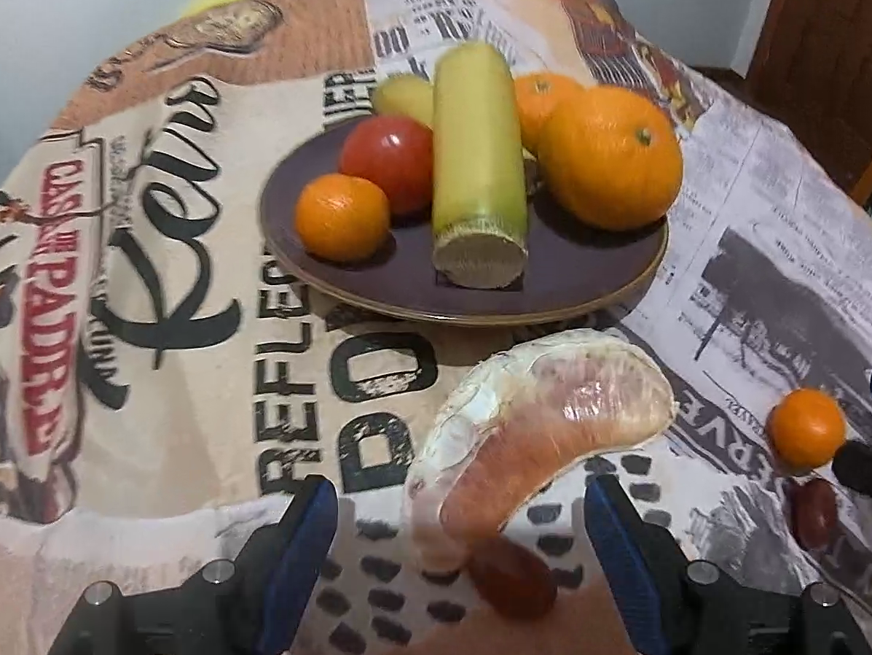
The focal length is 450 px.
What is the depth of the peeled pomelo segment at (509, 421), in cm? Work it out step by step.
Real size: about 4.4 cm
Edge pixels: (474, 368), (549, 480)
Size in pixels = sqrt((549 - 474)^2 + (480 - 368)^2) = 135 px
Depth = focal length * real size / size in pixels = 450 * 4.4 / 135 = 14.7 cm
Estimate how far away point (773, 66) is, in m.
1.285
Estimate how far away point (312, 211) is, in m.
0.153
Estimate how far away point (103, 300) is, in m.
0.166
